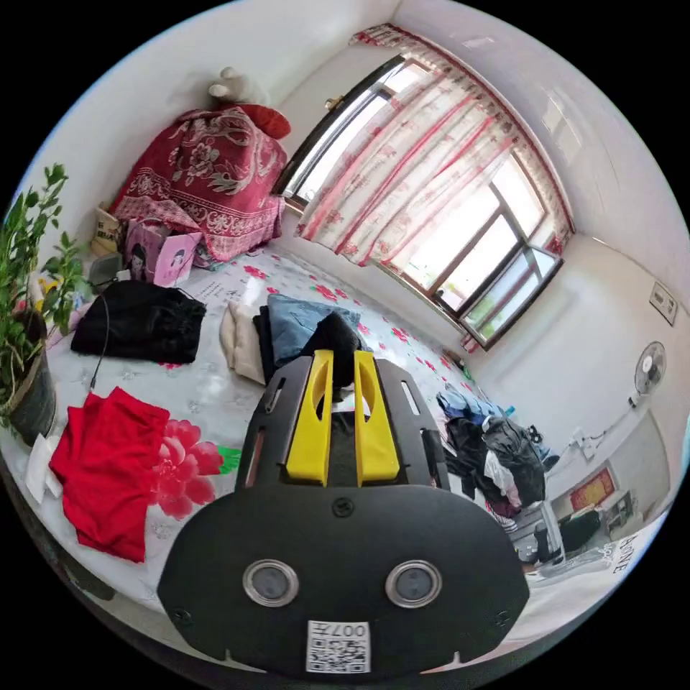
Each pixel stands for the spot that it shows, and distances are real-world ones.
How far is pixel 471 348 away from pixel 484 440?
176.0cm

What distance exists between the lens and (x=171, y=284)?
594mm

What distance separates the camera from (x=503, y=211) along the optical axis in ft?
5.54

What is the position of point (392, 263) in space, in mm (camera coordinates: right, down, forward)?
(443, -878, 1884)

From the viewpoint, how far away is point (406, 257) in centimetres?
187.1

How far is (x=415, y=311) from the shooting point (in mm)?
2172

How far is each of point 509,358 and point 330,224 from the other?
248.6 centimetres

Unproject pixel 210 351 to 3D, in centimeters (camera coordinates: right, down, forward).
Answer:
(-42.6, 0.2, 54.1)

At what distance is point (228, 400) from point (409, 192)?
201.6 centimetres

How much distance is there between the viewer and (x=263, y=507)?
0.146ft

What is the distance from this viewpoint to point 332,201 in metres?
1.44

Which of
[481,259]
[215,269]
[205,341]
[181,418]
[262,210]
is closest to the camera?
[181,418]

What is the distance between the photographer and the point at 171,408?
348 millimetres

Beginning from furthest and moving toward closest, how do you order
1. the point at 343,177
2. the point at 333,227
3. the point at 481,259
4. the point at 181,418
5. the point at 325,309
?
the point at 481,259 → the point at 333,227 → the point at 343,177 → the point at 325,309 → the point at 181,418

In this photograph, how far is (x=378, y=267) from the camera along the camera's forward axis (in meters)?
1.84

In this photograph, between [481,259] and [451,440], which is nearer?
[451,440]

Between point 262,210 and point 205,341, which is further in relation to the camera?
point 262,210

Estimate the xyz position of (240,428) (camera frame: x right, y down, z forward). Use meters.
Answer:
(-0.267, 0.192, 0.439)

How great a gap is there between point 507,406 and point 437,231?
2151mm

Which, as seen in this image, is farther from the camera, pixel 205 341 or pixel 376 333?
pixel 376 333

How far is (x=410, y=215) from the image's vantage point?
1.56 m

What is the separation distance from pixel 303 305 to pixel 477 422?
46.50 inches

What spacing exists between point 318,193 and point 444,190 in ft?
3.89
